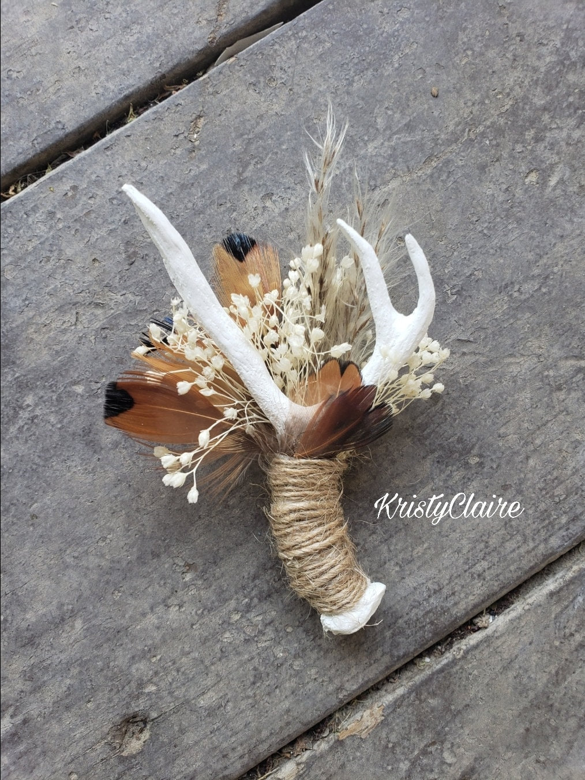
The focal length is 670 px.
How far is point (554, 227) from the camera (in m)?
0.18
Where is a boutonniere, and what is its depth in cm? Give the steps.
Location: (284, 377)
Opposite edges: (330, 116), (330, 631)
Size in pixels = 631 - 116 = 515 px
Physical size ≈ 12.1 cm
Distance from the camera = focal length · physical size / size in pixels = 670 · 12.1 / 515 = 15.7 cm
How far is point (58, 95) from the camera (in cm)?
18.3
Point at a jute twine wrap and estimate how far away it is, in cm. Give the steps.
Location: (315, 531)
Opposite edges: (295, 458), (336, 612)
Size in pixels = √((336 - 295)² + (612 - 458)²) = 159 px
Physical size ≈ 3.8 cm
Distance from the camera = focal length · physical size / size in pixels = 670 · 3.8 / 159 = 16.0 cm
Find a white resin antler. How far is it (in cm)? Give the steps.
Location: (253, 365)
Opposite edges: (128, 184), (384, 590)
Size in pixels = √((384 - 128)² + (590 - 184)²) = 480 px
Physical size ≈ 10.9 cm
Distance from the camera = focal length · physical size / size in pixels = 670 · 10.9 / 480 = 15.2 cm
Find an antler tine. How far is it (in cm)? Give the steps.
Location: (211, 310)
Opposite edges: (127, 184), (284, 432)
Size in pixels = √((284 - 127)² + (432 - 184)²) = 294 px
Physical size ≈ 6.5 cm
Distance from the camera = focal length · physical size / size in pixels = 670 · 6.5 / 294 = 14.8 cm
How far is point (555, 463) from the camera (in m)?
0.18
